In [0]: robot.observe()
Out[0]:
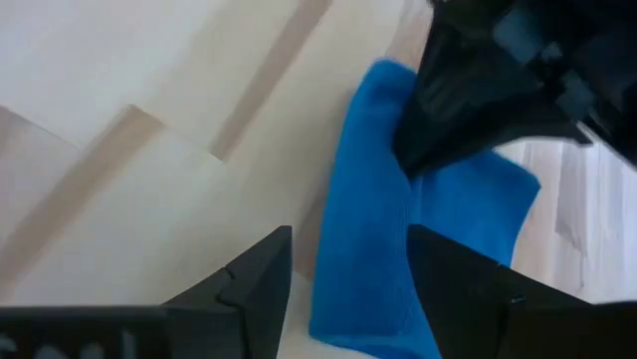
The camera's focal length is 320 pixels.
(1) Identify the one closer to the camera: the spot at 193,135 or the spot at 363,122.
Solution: spot at 193,135
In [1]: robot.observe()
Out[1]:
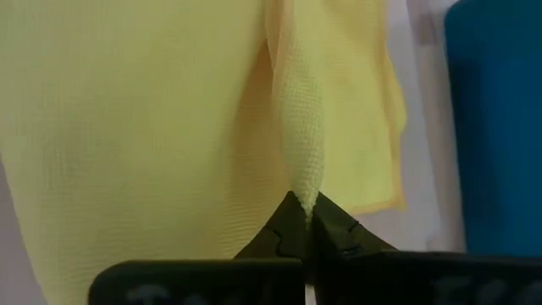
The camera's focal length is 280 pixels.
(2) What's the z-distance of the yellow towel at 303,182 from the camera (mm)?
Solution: 103
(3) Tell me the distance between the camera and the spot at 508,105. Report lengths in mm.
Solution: 200
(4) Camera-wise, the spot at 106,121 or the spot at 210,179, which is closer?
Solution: spot at 106,121
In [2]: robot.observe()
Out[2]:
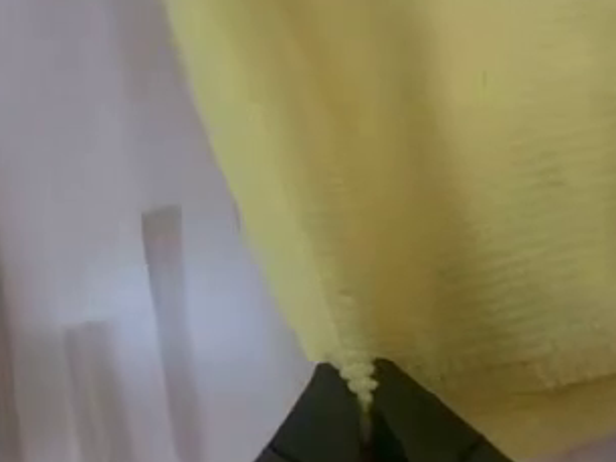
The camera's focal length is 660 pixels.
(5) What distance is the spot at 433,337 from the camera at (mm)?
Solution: 121
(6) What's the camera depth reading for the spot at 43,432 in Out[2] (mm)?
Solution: 211
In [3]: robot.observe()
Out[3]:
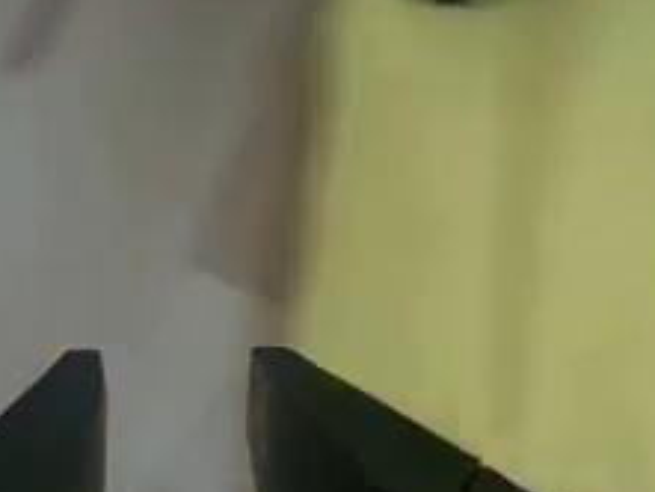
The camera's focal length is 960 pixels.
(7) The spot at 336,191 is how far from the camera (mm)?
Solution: 234
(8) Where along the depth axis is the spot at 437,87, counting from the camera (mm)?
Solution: 252
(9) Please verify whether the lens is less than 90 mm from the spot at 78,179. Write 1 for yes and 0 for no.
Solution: 0
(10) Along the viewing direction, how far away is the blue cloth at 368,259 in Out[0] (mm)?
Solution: 148
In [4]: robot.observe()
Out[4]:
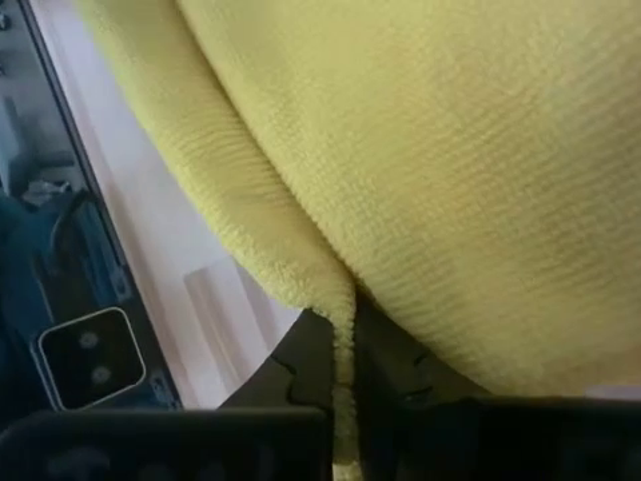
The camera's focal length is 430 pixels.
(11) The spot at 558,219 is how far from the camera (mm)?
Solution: 80
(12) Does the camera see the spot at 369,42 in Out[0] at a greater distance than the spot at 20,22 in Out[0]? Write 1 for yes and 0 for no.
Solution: 1
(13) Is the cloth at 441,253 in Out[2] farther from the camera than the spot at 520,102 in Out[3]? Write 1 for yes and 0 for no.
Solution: 0
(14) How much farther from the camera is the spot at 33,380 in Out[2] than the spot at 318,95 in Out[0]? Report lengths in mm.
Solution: 36
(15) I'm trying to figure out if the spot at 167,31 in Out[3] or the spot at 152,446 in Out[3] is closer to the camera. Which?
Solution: spot at 152,446 in Out[3]
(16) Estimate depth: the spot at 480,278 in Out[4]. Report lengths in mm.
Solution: 88
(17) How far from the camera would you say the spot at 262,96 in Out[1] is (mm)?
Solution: 156
